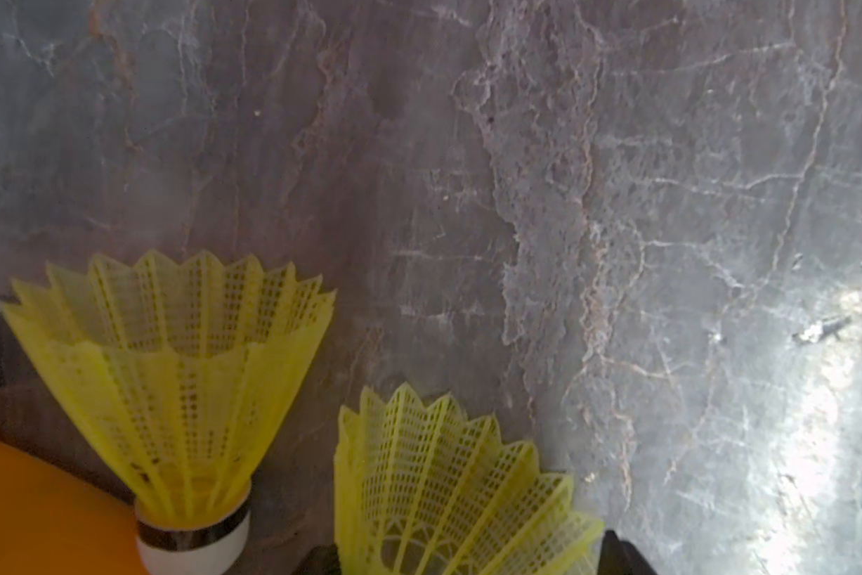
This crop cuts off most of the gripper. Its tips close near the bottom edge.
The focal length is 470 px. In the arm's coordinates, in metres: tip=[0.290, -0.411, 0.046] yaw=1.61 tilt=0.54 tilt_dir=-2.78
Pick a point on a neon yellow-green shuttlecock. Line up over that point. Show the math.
Neon yellow-green shuttlecock: at (465, 543)
Spot straight below the gripper: (491, 513)
Gap right in the picture ≈ -0.006 m
Gap up in the picture ≈ -0.006 m
Picture right, in the arm's axes = (cos(yaw), sin(yaw)) = (cos(1.61), sin(1.61)) = (-0.039, 0.999)
Picture up, in the arm's axes = (-sin(yaw), cos(yaw)) = (-0.999, -0.039)
Move = gap right × picture right + gap up × picture up = -0.006 × (-0.039, 0.999) + (-0.006) × (-0.999, -0.039) = (0.006, -0.006) m
Target = tip + move = (0.290, -0.411) + (0.006, -0.006) = (0.296, -0.417) m
Distance to move = √(0.006² + (-0.006)²) = 0.008 m
Lined up before the move (within 0.02 m)? 0.008 < 0.02, so yes
